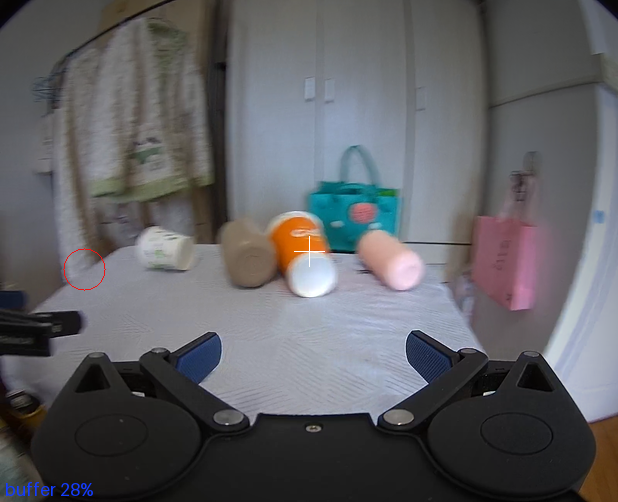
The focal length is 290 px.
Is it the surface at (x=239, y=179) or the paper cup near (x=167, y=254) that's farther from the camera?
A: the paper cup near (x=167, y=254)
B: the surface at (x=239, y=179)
B: the surface at (x=239, y=179)

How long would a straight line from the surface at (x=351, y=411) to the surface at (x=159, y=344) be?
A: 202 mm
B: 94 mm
A: 202 mm

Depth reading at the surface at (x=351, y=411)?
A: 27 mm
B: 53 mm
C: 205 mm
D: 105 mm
C: 205 mm

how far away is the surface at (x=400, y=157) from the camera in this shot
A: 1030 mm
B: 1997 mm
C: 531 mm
A: 1030 mm

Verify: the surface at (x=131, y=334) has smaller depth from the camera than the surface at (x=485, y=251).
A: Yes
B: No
A: Yes

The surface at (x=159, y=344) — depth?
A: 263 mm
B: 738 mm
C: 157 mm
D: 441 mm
A: 263 mm

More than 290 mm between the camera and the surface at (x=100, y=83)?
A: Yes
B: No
A: Yes

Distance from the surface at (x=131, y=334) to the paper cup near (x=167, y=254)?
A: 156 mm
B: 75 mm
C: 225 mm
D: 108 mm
A: 156 mm

